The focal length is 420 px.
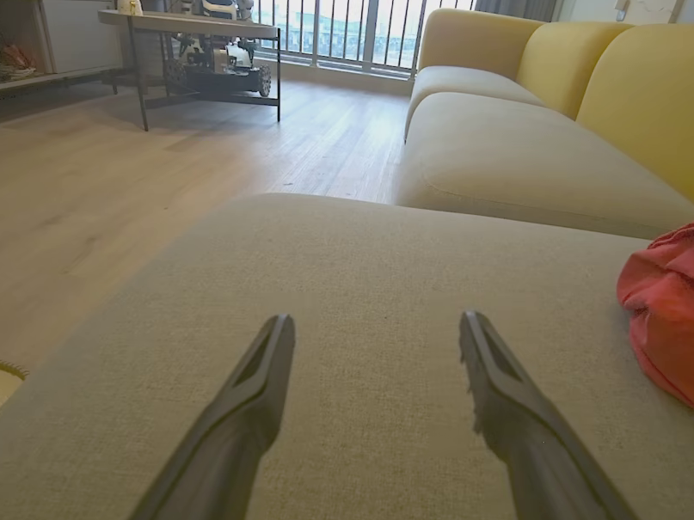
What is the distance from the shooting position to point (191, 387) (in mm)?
256

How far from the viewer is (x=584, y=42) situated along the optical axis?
5.043ft

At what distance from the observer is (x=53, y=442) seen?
0.744 feet

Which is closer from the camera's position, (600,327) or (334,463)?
(334,463)

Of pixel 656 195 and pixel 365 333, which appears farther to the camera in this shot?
pixel 656 195

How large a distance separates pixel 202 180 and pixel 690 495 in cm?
155.4

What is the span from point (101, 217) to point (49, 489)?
3.953ft

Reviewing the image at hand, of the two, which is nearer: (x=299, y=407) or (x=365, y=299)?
(x=299, y=407)

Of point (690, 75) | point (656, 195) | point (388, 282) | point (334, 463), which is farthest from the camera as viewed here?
point (690, 75)

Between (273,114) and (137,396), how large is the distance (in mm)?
2380

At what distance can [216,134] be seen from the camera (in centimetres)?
201.0

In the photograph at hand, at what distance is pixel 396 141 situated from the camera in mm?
2197

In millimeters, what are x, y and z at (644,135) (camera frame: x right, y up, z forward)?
(762, 321, 1024)

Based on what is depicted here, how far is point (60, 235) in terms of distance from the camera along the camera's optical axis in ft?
3.723

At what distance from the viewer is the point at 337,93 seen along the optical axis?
3.172 m

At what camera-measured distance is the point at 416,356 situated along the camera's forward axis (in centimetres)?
28.2

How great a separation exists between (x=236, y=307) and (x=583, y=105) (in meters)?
1.579

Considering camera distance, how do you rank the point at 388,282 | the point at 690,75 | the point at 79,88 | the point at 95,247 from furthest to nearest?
the point at 79,88 → the point at 95,247 → the point at 690,75 → the point at 388,282

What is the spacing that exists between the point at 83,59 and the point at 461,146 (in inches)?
88.08

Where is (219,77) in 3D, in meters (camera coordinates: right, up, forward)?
(-0.798, 1.145, 2.674)

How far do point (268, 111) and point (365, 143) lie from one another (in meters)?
0.722

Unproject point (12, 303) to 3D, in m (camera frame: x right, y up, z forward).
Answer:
(-0.693, -0.091, 0.891)

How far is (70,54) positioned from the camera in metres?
2.131
